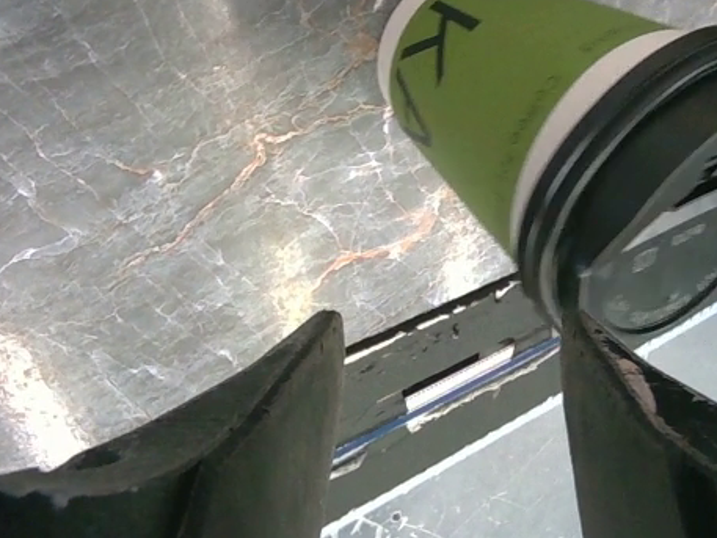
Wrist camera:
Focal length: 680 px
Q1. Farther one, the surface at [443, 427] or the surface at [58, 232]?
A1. The surface at [443, 427] is more distant.

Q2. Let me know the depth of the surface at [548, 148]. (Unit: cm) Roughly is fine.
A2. It's 15cm away.

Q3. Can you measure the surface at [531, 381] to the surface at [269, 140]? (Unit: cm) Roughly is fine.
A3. Looks like 24cm.

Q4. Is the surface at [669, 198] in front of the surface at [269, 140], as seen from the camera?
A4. Yes

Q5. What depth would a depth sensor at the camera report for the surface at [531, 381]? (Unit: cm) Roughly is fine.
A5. Roughly 40cm from the viewpoint.

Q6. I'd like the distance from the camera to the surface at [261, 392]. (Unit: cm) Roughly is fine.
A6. About 10cm.

